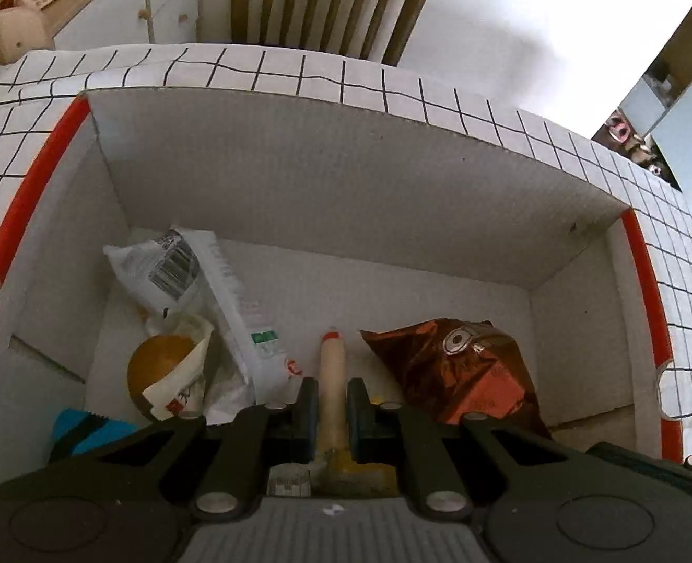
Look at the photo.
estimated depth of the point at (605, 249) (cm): 17.8
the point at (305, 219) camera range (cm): 19.7
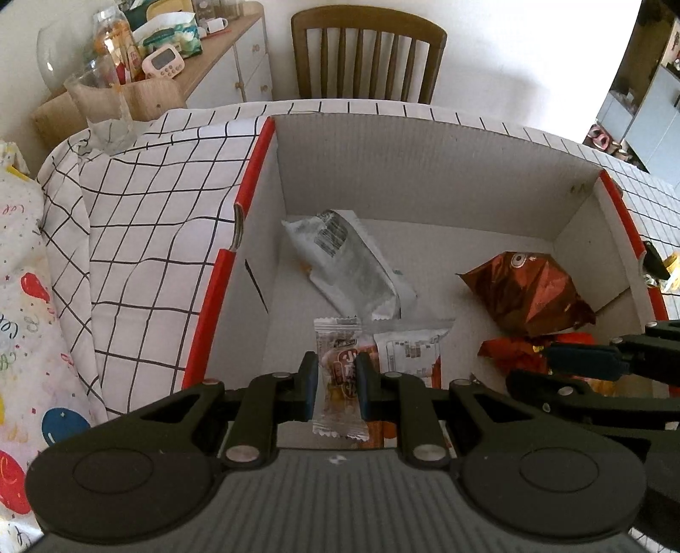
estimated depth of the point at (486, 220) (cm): 25.4
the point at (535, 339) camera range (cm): 17.1
